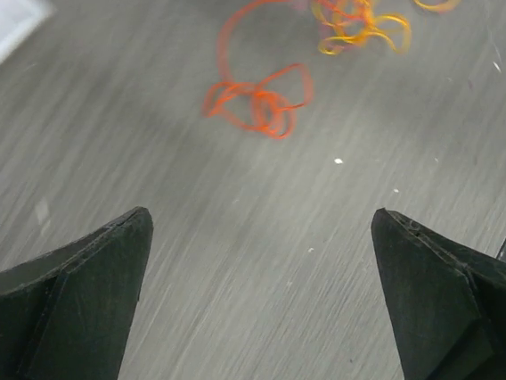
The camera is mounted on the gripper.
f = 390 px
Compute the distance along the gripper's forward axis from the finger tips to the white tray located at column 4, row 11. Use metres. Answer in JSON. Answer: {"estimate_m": 0.15}
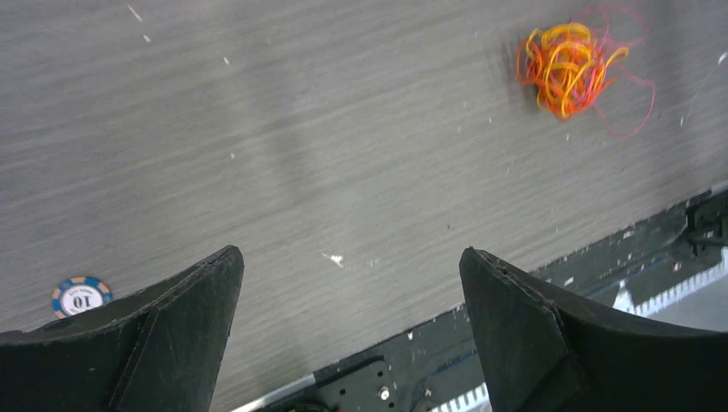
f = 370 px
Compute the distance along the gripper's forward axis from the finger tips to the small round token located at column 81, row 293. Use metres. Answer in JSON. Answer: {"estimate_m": 0.05}
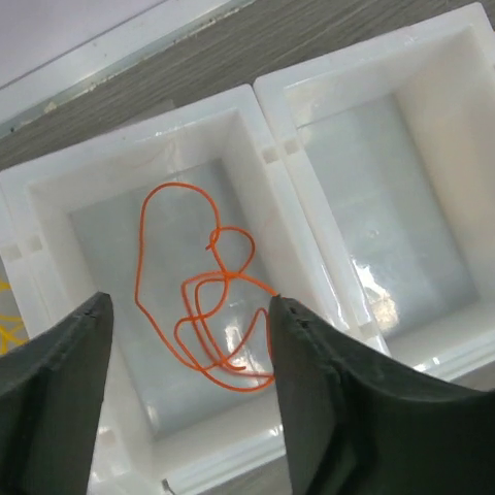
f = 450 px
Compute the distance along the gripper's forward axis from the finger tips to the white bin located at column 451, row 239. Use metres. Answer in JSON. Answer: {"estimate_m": 0.10}
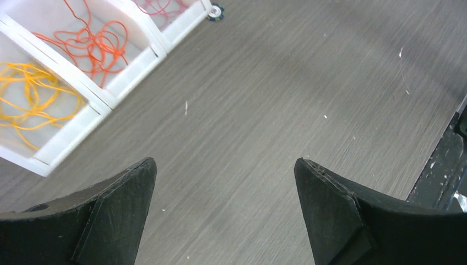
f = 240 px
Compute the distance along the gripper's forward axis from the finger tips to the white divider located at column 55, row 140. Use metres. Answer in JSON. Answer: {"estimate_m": 0.11}
